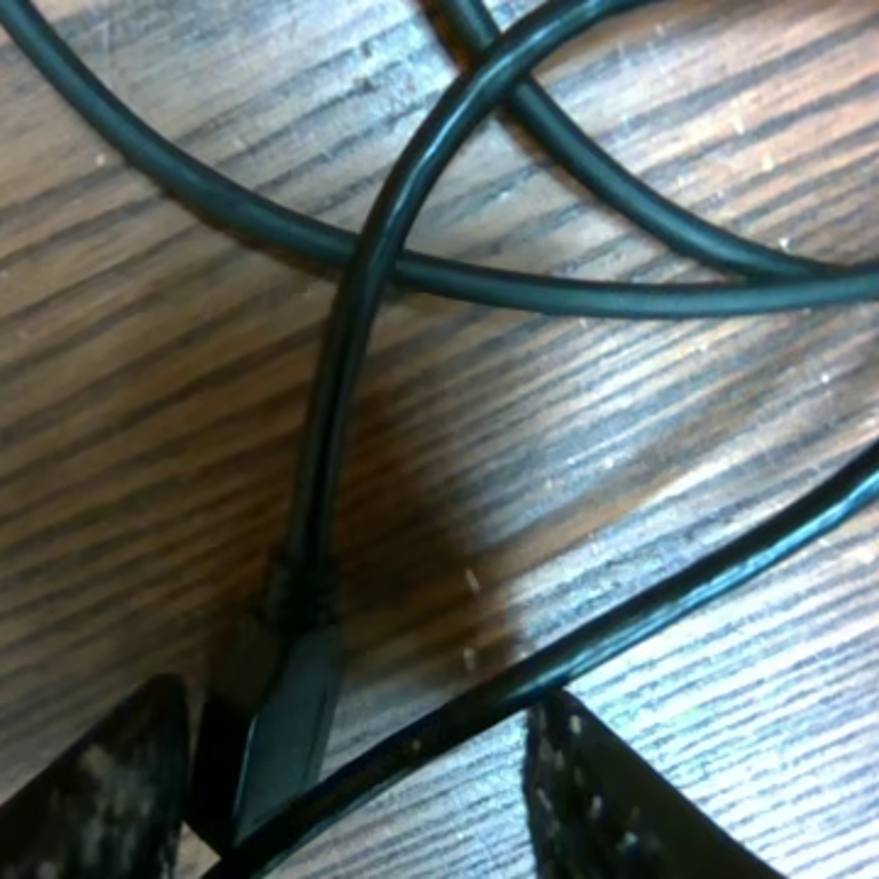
Quick one: fingertip distance to the plug seen at [282, 709]?
11 millimetres
